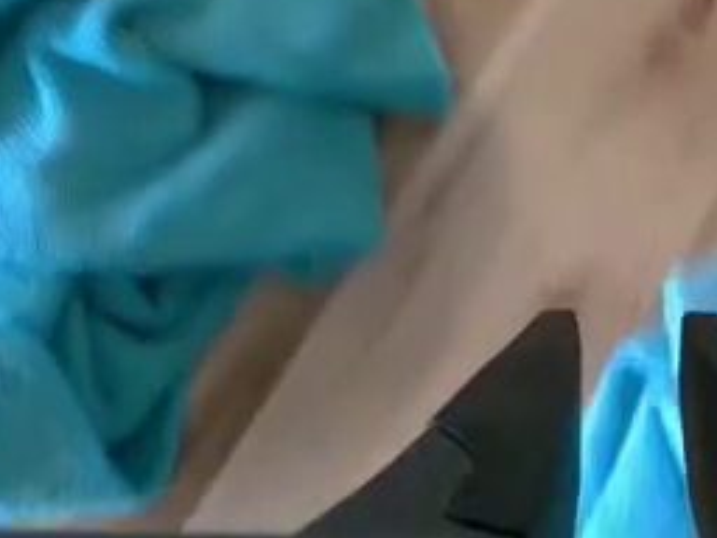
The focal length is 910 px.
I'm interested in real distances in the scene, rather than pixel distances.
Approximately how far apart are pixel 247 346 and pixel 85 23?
0.10 m

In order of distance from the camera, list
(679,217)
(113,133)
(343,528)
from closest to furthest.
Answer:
(343,528)
(113,133)
(679,217)

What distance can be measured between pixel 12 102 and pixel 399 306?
0.12 metres

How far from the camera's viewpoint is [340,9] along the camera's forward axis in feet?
0.86

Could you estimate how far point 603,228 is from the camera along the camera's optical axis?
0.924ft

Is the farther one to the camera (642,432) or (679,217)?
(679,217)

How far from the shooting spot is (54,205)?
0.24 m

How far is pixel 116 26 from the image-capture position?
0.24m

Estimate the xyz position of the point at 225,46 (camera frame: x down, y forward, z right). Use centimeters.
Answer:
(-5.9, 24.9, -3.4)

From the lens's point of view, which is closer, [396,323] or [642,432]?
[642,432]

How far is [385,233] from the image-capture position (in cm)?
29.0

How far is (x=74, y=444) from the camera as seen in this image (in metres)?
0.24

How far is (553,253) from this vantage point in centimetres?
28.3

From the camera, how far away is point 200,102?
0.833 ft

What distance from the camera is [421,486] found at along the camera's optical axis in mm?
66

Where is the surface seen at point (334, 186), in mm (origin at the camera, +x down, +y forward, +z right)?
(-24, 265, -6)

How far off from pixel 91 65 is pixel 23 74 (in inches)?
0.67

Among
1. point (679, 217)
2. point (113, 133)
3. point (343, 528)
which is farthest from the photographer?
point (679, 217)

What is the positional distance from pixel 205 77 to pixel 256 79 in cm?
1.4

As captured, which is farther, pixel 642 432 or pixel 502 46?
pixel 502 46

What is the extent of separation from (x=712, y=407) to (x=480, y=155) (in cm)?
21.5

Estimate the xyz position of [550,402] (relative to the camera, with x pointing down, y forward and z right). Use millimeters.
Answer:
(12, 79, 17)
